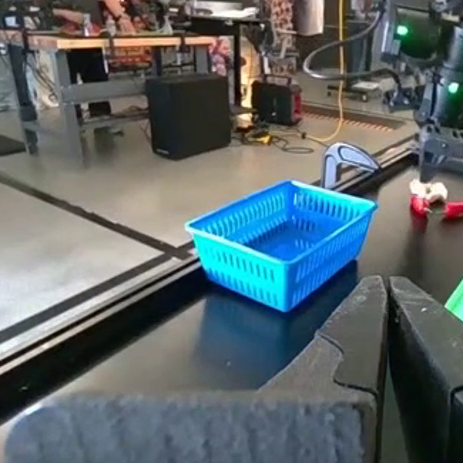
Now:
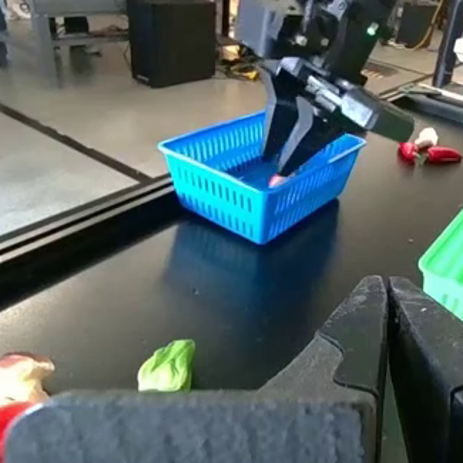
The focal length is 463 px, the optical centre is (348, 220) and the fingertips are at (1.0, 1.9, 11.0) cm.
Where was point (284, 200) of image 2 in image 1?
[304, 267]
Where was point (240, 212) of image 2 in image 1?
[264, 283]
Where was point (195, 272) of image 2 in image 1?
[226, 344]
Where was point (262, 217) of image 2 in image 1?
[285, 286]
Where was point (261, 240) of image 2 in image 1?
[285, 307]
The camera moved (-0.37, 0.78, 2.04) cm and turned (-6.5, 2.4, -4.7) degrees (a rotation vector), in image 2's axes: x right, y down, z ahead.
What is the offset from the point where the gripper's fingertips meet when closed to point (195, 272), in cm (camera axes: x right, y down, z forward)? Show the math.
Same point in image 1: (226, 344)
Lens distortion: small
Without the rotation = (226, 344) rotated by (6.5, -2.4, 4.7) degrees = (200, 279)
Disparity in y = 279 − 272 = 7 px, too small to triangulate
Depth by eye ≈ 31.6 cm
Right of the camera = (x − centre x) × depth / focal length = (195 − 348) × 31.6 / 463 = -10.4 cm
Down from the camera = (y − centre y) × depth / focal length = (272 − 220) × 31.6 / 463 = 3.5 cm
From the fingertips = (right, down, depth) − fingertips = (-10.4, 3.5, 31.6) − (1.0, 1.9, 11.0) = (-11.4, 1.6, 20.6) cm
If I closed now, would that point be between the fingertips? no
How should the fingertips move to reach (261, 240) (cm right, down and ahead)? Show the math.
Same point in image 1: (285, 307)
Lens distortion: small
Without the rotation = (285, 307) rotated by (6.5, -2.4, 4.7) degrees = (261, 248)
Disparity in y = 248 − 240 = 8 px, too small to triangulate
Depth by eye ≈ 34.9 cm
Right of the camera = (x − centre x) × depth / focal length = (261 − 348) × 34.9 / 463 = -6.6 cm
Down from the camera = (y − centre y) × depth / focal length = (240 − 220) × 34.9 / 463 = 1.5 cm
From the fingertips = (right, down, depth) − fingertips = (-6.6, 1.5, 34.9) − (1.0, 1.9, 11.0) = (-7.6, -0.4, 23.9) cm
If I closed now, would that point be between the fingertips? no
